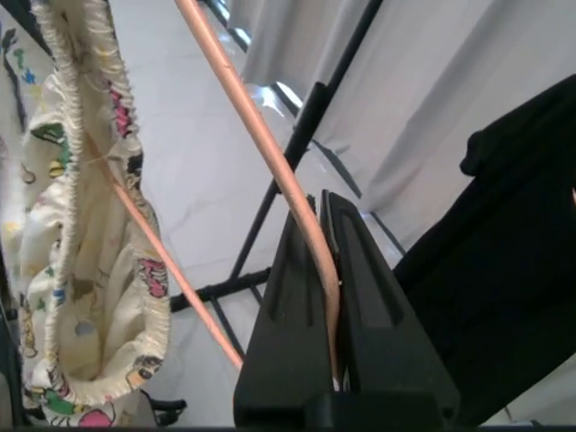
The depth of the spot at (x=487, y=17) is 1.24m.
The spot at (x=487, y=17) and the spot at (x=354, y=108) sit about 0.70m from each other.
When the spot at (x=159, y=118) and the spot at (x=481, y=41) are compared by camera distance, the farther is the spot at (x=159, y=118).
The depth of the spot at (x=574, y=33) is 1.07m.
